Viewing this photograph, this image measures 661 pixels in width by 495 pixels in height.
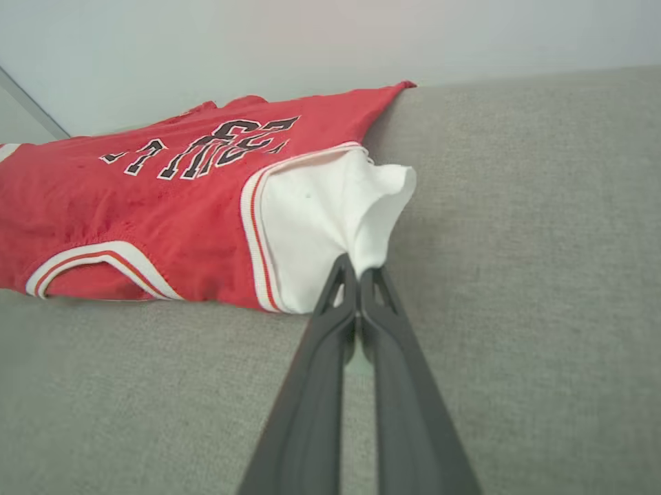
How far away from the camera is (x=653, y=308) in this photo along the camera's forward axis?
13.9cm

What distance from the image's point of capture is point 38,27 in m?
0.67

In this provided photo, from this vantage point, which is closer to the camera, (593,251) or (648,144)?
(593,251)

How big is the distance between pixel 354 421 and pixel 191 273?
133mm

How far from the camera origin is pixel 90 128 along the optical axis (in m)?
0.88

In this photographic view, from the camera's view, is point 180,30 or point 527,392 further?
point 180,30

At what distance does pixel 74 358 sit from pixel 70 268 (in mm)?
64

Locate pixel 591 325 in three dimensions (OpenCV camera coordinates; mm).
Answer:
(120, 36, 143)

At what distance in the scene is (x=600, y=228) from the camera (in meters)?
0.17

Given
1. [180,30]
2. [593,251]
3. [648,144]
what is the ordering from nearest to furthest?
1. [593,251]
2. [648,144]
3. [180,30]

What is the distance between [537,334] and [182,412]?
0.615 ft

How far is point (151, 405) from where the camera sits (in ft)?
0.64

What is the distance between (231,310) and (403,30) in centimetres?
46.7

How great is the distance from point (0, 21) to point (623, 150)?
3.553ft

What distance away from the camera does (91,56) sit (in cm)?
68.9

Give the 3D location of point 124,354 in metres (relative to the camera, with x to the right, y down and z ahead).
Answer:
(-0.134, 0.070, 0.224)

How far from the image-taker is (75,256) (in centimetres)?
24.8

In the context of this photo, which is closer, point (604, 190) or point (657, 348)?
point (657, 348)

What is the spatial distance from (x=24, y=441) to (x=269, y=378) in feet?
0.58

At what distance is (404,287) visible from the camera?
18.4 centimetres

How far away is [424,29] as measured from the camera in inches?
18.08

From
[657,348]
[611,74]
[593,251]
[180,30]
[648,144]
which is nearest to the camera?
[657,348]

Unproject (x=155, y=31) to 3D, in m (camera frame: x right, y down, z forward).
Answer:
(-0.311, -0.384, 0.596)
